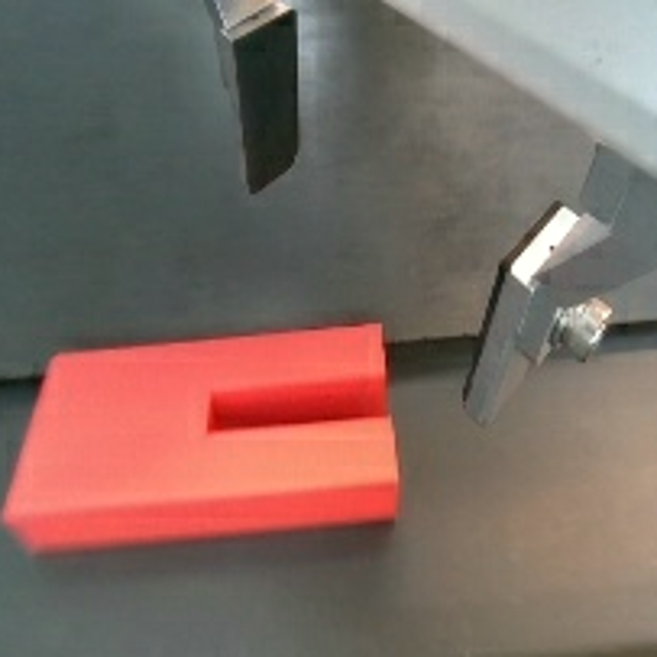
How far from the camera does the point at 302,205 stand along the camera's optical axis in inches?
9.53

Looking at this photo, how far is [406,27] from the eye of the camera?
24.1 cm

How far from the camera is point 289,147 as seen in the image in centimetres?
17.3

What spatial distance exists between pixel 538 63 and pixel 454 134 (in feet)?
0.598

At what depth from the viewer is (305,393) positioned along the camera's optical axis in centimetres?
21.7

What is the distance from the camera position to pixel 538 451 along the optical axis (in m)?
0.218

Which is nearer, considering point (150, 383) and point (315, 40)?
point (150, 383)

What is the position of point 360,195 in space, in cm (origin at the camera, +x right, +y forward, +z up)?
(1.5, 24.2, 4.7)

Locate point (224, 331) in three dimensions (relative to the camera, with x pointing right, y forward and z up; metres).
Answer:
(-0.049, 0.242, -0.001)

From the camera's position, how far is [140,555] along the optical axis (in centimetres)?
20.2

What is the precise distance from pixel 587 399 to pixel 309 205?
0.480 ft

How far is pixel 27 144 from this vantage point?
24.1cm

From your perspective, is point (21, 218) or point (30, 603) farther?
point (21, 218)

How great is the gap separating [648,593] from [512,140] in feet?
0.511

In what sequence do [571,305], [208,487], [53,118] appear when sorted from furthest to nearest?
1. [53,118]
2. [208,487]
3. [571,305]

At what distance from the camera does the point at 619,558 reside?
0.191 metres

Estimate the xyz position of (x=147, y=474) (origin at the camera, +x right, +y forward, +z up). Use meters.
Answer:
(-0.070, 0.194, -0.042)

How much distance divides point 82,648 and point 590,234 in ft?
0.640

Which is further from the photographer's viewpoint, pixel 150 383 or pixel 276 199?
pixel 276 199

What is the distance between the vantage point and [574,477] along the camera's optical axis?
210 mm

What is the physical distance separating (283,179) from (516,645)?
177 millimetres

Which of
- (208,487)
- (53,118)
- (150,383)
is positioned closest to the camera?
(208,487)

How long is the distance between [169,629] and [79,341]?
0.115 metres
